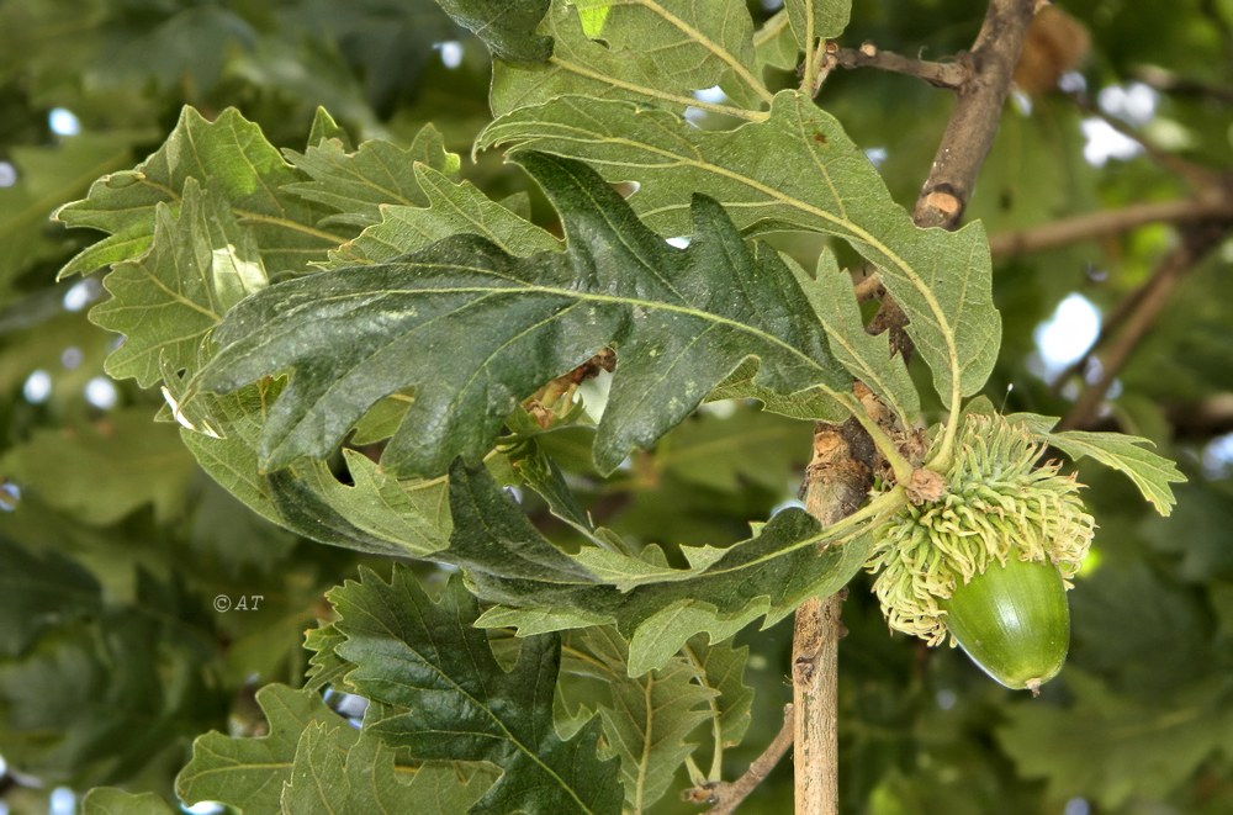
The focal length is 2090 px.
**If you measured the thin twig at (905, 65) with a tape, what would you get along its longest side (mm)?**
23

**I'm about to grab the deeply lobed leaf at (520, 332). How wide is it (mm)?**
46

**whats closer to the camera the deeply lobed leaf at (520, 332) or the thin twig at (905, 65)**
deeply lobed leaf

